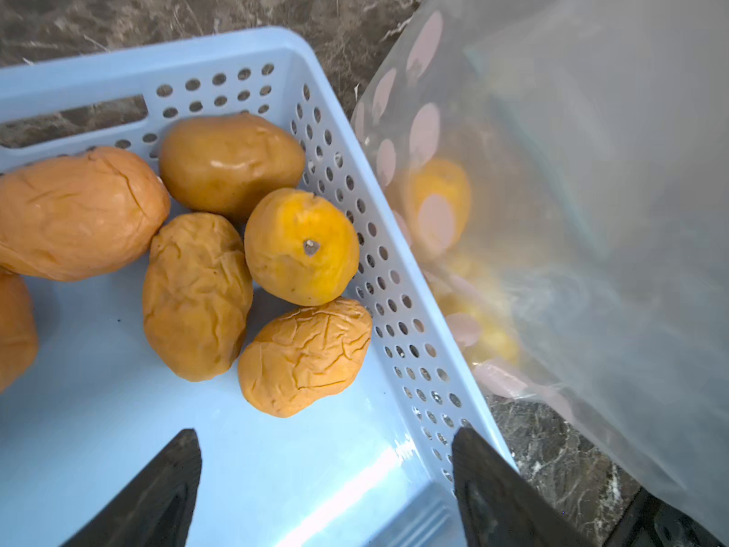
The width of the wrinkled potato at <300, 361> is 50mm.
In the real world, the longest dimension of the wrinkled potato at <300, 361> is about 85mm.
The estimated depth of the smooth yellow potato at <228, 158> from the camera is 173mm.
